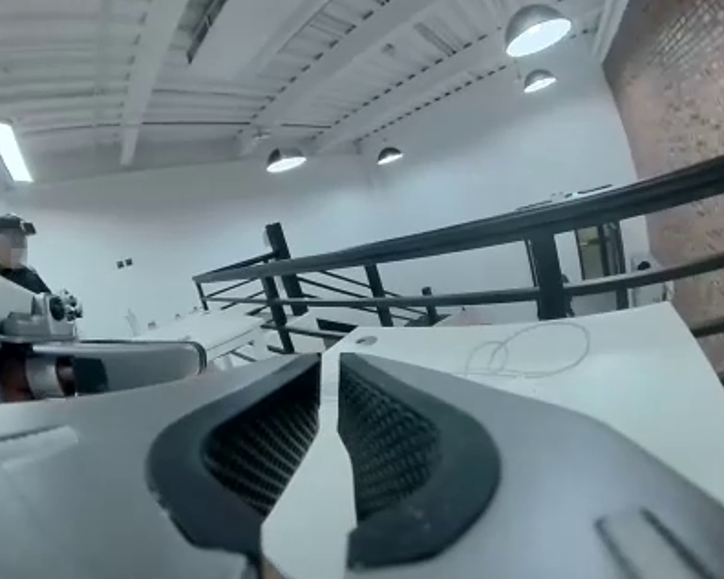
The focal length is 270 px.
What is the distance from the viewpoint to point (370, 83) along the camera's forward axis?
337.1 centimetres

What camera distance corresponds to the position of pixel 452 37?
2570 mm

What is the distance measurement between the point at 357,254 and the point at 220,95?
9.803ft

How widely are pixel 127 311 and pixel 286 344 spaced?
294.1 centimetres

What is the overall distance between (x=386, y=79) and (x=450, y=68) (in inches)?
39.17

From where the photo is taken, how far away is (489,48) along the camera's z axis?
2.731 m

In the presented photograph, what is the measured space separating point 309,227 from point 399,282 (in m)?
2.813

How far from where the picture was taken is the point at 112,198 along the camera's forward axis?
2699 mm

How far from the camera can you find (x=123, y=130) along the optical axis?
206.9cm

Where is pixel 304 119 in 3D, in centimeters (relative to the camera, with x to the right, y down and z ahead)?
(-96.2, -287.0, 401.0)

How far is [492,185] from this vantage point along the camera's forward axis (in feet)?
16.188

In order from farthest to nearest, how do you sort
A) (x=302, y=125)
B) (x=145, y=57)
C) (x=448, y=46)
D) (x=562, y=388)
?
1. (x=302, y=125)
2. (x=448, y=46)
3. (x=145, y=57)
4. (x=562, y=388)

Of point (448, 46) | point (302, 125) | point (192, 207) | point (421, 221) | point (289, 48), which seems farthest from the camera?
point (421, 221)

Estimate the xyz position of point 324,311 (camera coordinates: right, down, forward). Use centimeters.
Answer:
(-57.3, 34.7, 429.2)

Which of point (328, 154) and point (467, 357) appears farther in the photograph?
point (328, 154)

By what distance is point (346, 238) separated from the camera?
5794 millimetres

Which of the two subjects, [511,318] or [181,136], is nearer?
[181,136]

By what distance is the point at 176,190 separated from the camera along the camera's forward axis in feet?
10.902

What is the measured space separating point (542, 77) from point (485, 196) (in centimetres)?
254.9

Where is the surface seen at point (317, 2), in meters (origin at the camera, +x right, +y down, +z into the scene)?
(-0.269, -1.944, 1.224)

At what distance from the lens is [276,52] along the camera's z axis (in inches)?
64.46

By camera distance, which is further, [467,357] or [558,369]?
[467,357]

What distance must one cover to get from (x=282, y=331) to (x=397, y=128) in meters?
5.630
